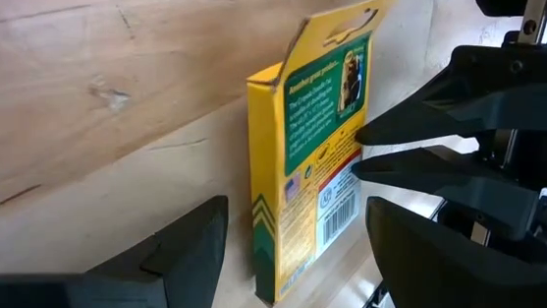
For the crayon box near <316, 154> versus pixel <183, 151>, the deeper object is the crayon box near <316, 154>.
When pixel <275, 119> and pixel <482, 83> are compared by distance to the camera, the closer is pixel <275, 119>.
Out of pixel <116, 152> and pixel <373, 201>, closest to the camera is pixel <116, 152>.
